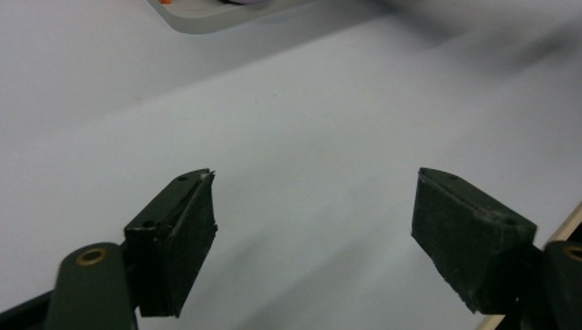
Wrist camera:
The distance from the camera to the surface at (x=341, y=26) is 23 cm.
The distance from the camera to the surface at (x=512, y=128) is 18 cm.
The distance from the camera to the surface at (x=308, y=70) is 20 cm.
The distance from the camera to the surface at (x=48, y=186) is 13 cm.
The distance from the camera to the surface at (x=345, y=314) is 11 cm.
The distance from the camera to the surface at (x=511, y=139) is 17 cm.
